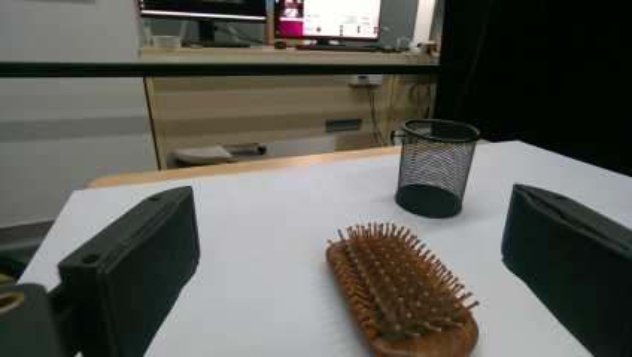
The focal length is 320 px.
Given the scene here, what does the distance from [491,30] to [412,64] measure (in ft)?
1.30

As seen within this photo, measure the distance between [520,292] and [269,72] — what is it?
1.07 m

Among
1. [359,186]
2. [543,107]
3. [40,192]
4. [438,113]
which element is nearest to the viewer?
[359,186]

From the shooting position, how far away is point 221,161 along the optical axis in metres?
1.95

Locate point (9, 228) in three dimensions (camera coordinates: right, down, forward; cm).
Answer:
(-118.4, 19.2, 124.0)

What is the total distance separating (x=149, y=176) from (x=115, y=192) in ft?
0.34

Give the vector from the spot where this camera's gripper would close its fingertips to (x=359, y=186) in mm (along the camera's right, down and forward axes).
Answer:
(51, 4, 338)

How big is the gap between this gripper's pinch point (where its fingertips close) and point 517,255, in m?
0.05

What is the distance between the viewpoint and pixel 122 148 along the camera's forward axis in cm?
129.5

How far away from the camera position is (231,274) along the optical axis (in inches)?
10.95

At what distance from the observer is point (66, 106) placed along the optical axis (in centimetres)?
116.4

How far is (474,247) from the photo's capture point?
327mm

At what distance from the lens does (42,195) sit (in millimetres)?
1244

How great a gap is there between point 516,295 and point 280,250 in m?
0.21

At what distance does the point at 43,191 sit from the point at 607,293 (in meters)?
1.62

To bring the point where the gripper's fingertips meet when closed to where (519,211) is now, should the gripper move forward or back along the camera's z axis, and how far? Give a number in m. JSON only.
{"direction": "back", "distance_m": 0.028}

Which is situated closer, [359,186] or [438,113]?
[359,186]

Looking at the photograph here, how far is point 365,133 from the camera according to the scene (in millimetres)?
1763

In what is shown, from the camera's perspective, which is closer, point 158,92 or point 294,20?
point 158,92

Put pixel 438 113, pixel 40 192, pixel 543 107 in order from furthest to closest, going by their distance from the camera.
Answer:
pixel 438 113 > pixel 40 192 > pixel 543 107

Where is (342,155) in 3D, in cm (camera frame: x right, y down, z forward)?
(4.9, -4.5, 62.4)

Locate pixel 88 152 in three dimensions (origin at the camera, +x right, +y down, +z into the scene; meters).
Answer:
(-0.886, -0.102, 1.249)

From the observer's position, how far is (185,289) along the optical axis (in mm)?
259

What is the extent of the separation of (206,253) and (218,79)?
121.8cm

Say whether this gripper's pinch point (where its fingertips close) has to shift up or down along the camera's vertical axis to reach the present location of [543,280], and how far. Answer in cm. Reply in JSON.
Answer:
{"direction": "down", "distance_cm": 1.7}

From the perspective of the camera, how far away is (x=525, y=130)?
1.20 meters
